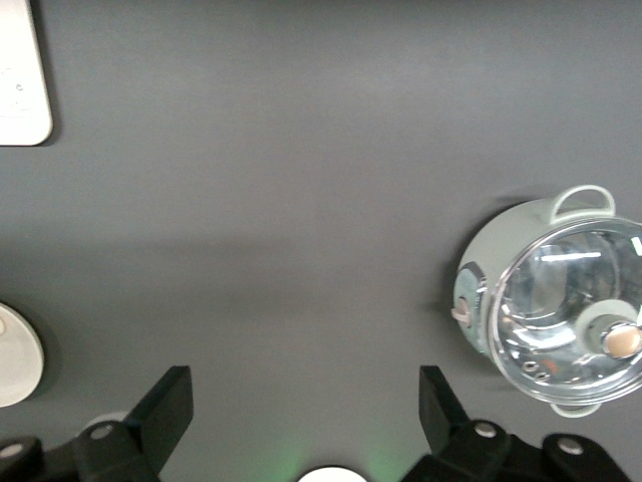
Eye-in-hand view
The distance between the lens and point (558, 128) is 52.3 cm.
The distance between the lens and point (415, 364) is 62.4 cm.
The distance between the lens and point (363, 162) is 53.9 cm.
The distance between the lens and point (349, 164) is 53.9 cm.
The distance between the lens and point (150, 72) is 51.0 cm.
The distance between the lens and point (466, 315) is 51.7 cm.
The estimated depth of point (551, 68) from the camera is 50.4 cm.
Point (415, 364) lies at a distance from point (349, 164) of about 33.5 cm.
